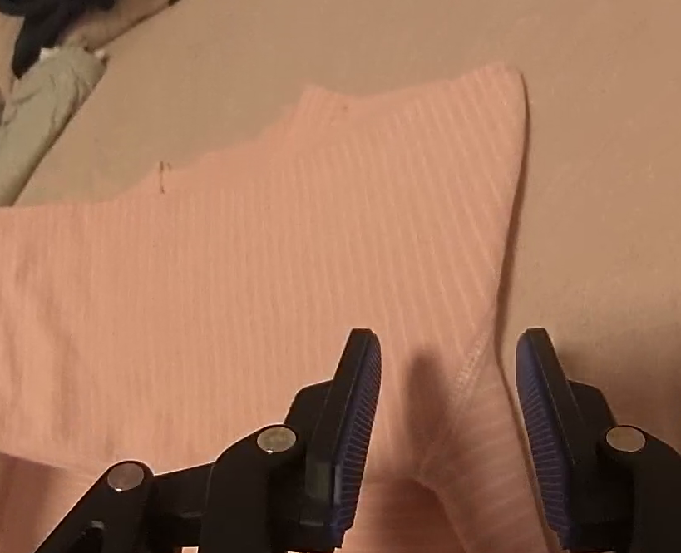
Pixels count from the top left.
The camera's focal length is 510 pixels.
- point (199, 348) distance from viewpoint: 210 mm.
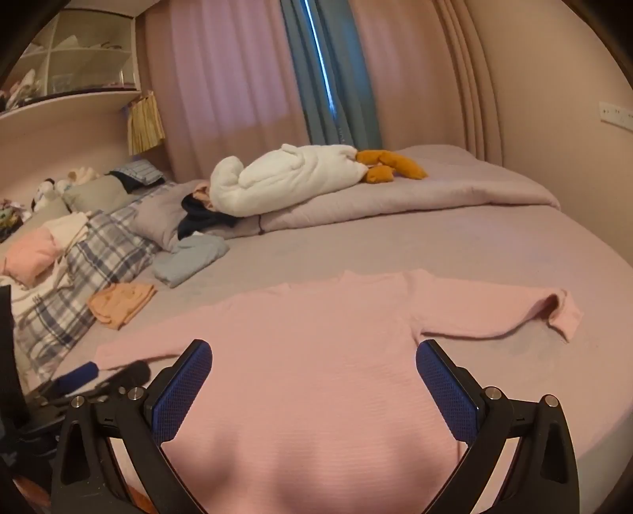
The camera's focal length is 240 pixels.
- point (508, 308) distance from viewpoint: 289 mm.
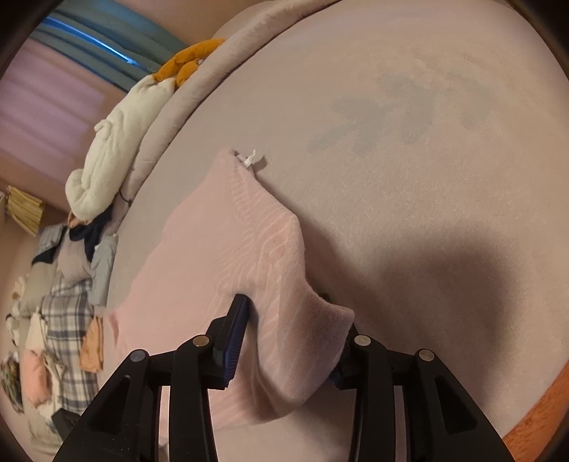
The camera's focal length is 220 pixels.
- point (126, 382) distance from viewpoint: 49 mm.
